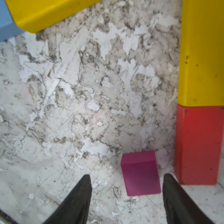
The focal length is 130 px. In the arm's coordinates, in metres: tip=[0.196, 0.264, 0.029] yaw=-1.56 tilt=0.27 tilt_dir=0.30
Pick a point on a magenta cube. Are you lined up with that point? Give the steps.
Magenta cube: pixel (140, 174)
Going straight down, the gripper lands at: (125, 173)
Gap right in the image ≈ 0.013 m
Gap up in the image ≈ 0.000 m
Image right, in the arm's axes = (cos(yaw), sin(yaw)) = (cos(-1.56), sin(-1.56)) = (0.011, -1.000)
Image up, in the arm's axes = (-sin(yaw), cos(yaw)) = (1.000, 0.011)
Move = gap right × image right + gap up × image up = 0.013 × (0.011, -1.000) + 0.000 × (1.000, 0.011) = (0.000, -0.013) m
New position = tip + move = (0.196, 0.264) + (0.000, -0.013) = (0.196, 0.251) m
Length of the move = √(0.000² + (-0.013)²) = 0.013 m
Lined up (within 0.02 m)? 0.013 < 0.02, so yes
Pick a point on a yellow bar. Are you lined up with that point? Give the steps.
Yellow bar: pixel (207, 51)
Going straight down, the gripper lands at: (125, 173)
Gap right in the image ≈ 0.052 m
Gap up in the image ≈ 0.087 m
Image right, in the arm's axes = (cos(yaw), sin(yaw)) = (cos(-1.56), sin(-1.56)) = (0.011, -1.000)
Image up, in the arm's axes = (-sin(yaw), cos(yaw)) = (1.000, 0.011)
Move = gap right × image right + gap up × image up = 0.052 × (0.011, -1.000) + 0.087 × (1.000, 0.011) = (0.088, -0.051) m
New position = tip + move = (0.196, 0.264) + (0.088, -0.051) = (0.284, 0.213) m
Length of the move = √(0.088² + (-0.051)²) = 0.102 m
Lined up (within 0.02 m)? 0.102 ≥ 0.02, so no
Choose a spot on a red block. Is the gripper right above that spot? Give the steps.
Red block: pixel (199, 143)
Going straight down, the gripper lands at: (125, 173)
Gap right in the image ≈ 0.055 m
Gap up in the image ≈ 0.029 m
Image right, in the arm's axes = (cos(yaw), sin(yaw)) = (cos(-1.56), sin(-1.56)) = (0.011, -1.000)
Image up, in the arm's axes = (-sin(yaw), cos(yaw)) = (1.000, 0.011)
Move = gap right × image right + gap up × image up = 0.055 × (0.011, -1.000) + 0.029 × (1.000, 0.011) = (0.030, -0.055) m
New position = tip + move = (0.196, 0.264) + (0.030, -0.055) = (0.226, 0.209) m
Length of the move = √(0.030² + (-0.055)²) = 0.063 m
Lined up (within 0.02 m)? 0.063 ≥ 0.02, so no
